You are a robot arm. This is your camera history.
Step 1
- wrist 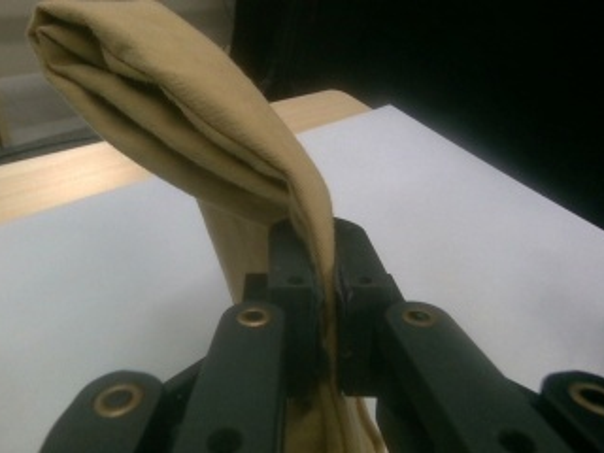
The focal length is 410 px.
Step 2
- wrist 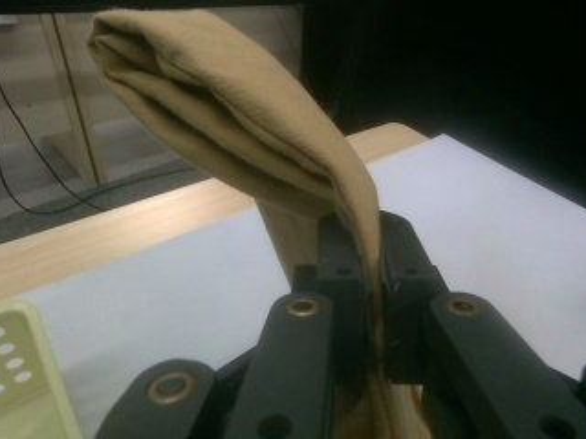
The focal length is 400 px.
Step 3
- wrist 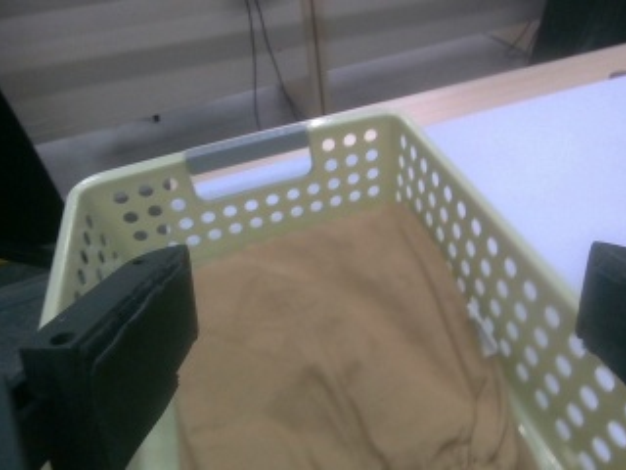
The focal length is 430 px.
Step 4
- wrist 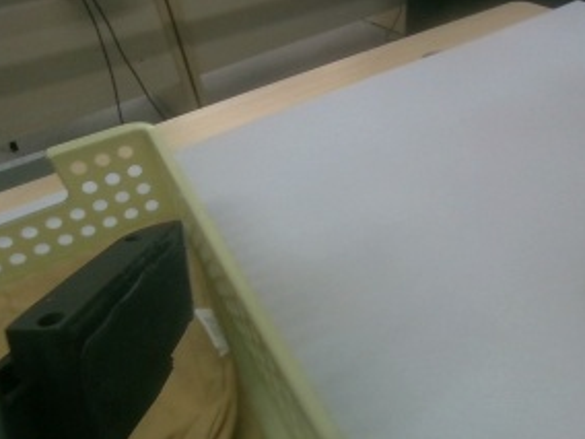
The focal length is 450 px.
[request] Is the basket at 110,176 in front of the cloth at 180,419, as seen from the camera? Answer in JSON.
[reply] {"answer": false}
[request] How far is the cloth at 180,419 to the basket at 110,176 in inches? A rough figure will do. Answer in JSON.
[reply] {"answer_in": 7}
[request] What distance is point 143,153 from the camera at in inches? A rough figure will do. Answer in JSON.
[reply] {"answer_in": 12}
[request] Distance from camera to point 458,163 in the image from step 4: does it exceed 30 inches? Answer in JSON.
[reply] {"answer": false}
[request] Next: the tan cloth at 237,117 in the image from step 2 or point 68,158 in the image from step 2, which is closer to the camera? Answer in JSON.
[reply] {"answer": "tan cloth at 237,117 in the image from step 2"}
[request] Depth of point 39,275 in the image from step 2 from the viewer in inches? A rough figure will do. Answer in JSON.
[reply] {"answer_in": 16}
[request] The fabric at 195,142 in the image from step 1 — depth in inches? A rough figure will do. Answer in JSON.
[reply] {"answer_in": 4}
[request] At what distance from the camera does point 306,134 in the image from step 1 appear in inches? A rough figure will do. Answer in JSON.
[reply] {"answer_in": 20}
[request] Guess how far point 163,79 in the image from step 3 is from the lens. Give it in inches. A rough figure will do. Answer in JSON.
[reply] {"answer_in": 52}
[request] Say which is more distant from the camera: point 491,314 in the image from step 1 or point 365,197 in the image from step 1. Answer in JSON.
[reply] {"answer": "point 365,197 in the image from step 1"}
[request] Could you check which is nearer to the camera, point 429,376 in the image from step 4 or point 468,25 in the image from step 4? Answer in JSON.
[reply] {"answer": "point 429,376 in the image from step 4"}
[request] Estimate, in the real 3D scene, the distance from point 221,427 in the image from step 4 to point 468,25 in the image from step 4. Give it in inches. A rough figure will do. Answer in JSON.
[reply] {"answer_in": 24}
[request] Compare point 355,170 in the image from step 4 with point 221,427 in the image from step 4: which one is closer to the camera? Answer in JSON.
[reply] {"answer": "point 221,427 in the image from step 4"}
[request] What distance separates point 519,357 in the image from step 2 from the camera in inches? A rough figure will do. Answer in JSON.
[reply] {"answer_in": 2}
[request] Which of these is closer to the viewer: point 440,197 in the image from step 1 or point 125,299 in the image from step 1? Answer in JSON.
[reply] {"answer": "point 125,299 in the image from step 1"}
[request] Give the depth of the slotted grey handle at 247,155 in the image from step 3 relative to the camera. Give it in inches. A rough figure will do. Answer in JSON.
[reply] {"answer_in": 11}
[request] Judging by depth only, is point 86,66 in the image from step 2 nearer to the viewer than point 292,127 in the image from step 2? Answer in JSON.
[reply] {"answer": false}
